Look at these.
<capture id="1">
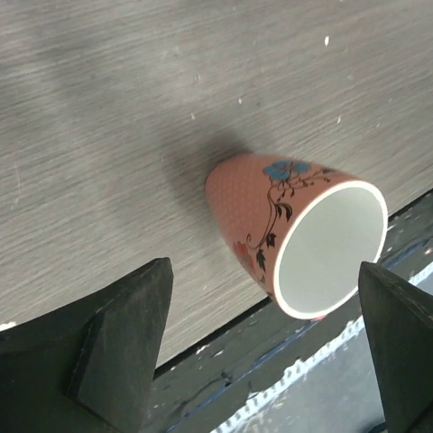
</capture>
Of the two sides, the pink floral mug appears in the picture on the right.
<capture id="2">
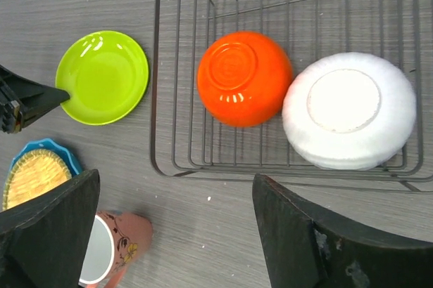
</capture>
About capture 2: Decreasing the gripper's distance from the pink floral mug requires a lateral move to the left.
